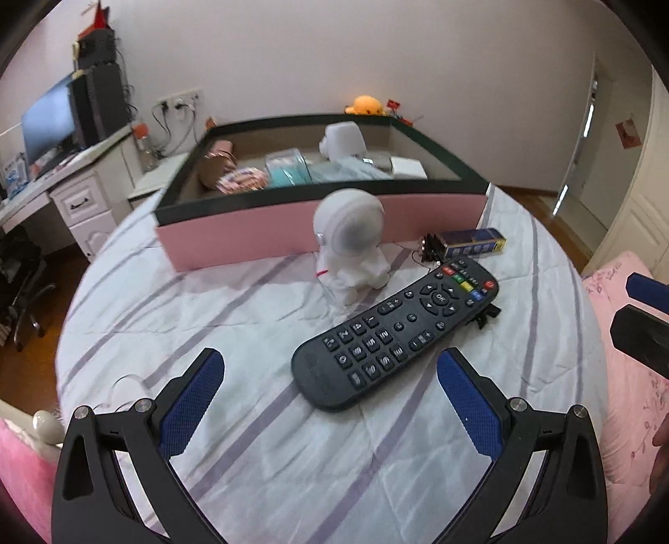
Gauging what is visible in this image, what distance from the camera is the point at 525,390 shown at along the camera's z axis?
11.9cm

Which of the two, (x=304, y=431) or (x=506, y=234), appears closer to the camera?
(x=304, y=431)

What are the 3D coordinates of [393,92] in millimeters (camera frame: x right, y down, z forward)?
(371, -1045, 1169)

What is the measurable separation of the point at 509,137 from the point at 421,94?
36.86 inches

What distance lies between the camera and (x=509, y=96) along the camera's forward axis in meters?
1.195

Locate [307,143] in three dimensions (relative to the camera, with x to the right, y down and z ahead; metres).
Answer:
(-0.031, -0.198, 0.349)

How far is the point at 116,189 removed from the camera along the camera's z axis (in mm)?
771

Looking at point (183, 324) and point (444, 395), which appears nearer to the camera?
point (444, 395)

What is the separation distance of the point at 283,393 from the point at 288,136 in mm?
343

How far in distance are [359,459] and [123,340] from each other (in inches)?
6.79

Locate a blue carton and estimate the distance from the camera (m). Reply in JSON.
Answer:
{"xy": [473, 243], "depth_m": 0.201}

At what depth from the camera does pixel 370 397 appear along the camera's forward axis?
12.7 centimetres

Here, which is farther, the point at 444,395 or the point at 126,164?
the point at 126,164

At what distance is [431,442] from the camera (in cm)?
10.7

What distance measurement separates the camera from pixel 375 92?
1.158 meters

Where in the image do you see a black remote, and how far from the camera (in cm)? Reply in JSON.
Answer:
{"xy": [395, 335], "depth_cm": 13.7}

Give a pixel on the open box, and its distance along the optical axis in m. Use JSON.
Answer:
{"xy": [234, 239], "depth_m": 0.179}

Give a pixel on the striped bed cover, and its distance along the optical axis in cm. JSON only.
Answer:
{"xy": [268, 460], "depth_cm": 10.0}

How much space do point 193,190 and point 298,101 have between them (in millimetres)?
1212

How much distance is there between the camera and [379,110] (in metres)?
1.069

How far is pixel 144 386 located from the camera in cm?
11.8
